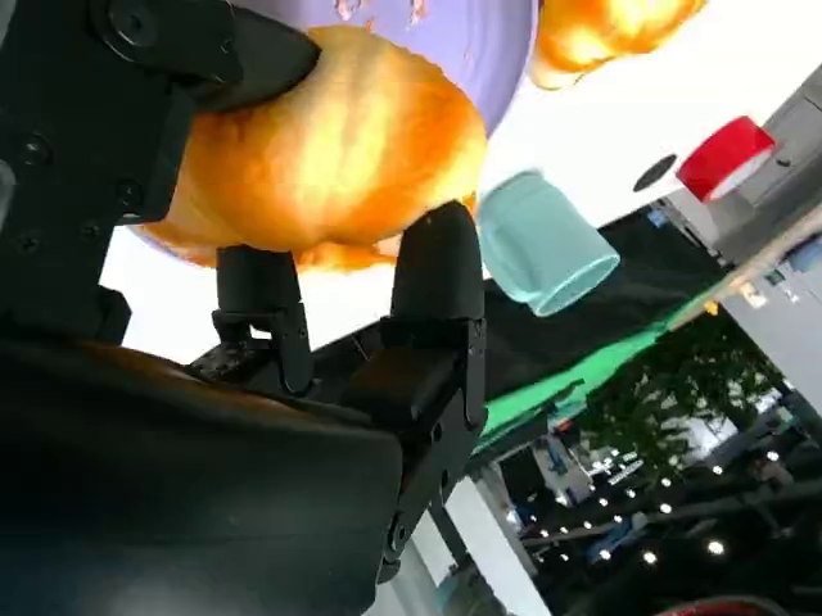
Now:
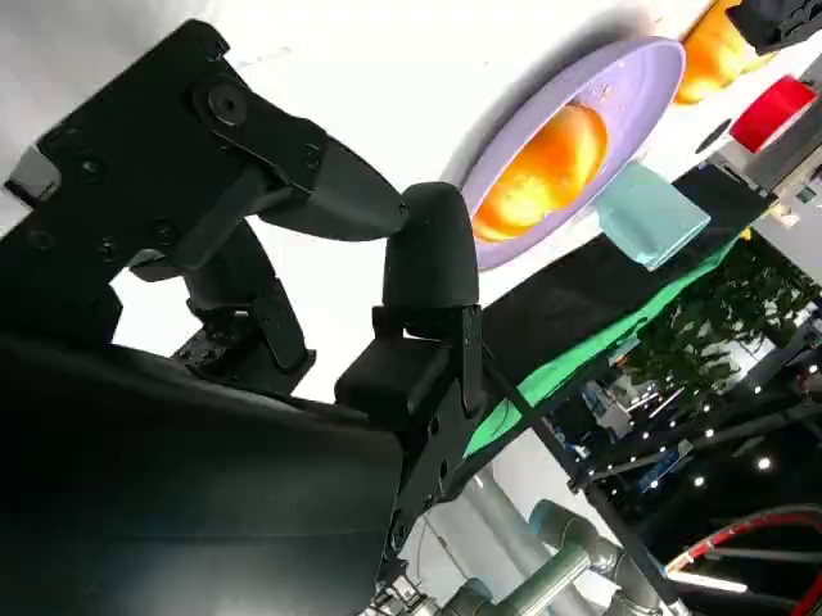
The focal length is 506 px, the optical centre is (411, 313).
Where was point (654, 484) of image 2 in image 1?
[605, 555]
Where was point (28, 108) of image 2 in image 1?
out of view
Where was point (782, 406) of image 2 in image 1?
[740, 489]
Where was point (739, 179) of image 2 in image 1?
[698, 242]
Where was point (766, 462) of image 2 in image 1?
[717, 546]
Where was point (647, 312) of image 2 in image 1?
[583, 374]
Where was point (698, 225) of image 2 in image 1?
[596, 261]
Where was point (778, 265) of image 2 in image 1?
[746, 347]
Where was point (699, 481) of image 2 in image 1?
[649, 558]
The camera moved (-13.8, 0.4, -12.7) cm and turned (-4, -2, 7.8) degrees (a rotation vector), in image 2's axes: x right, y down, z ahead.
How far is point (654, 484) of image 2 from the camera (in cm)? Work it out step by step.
Same point in image 1: (605, 555)
Lens distortion: small
Corrected for the turn = (605, 555) rotated by (4, 2, -7.8) degrees = (648, 487)
Shift in x = 648 - 654 = -6 px, too small to triangulate
Depth by eye: about 512.5 cm
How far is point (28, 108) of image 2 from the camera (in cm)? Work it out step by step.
Same point in image 1: out of view, so can't triangulate
Depth by eye: about 13.4 cm
